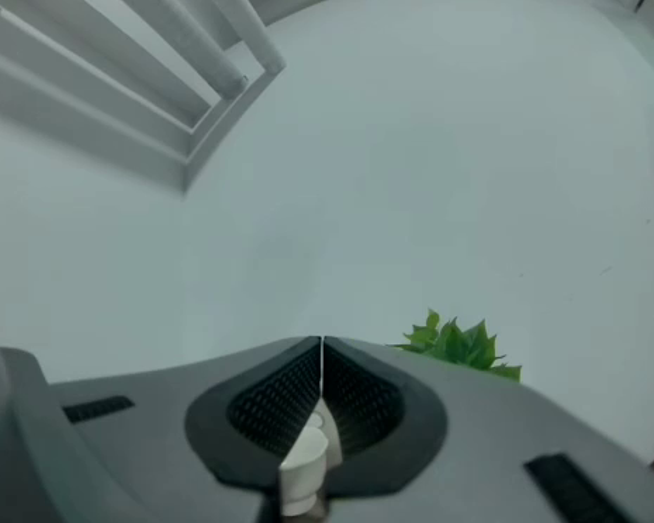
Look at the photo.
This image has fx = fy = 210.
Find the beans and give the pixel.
I don't see the beans anywhere in the frame.

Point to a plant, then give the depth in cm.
(462, 346), 34.0 centimetres

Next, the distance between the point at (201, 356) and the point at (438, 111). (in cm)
It's about 101.9 centimetres.

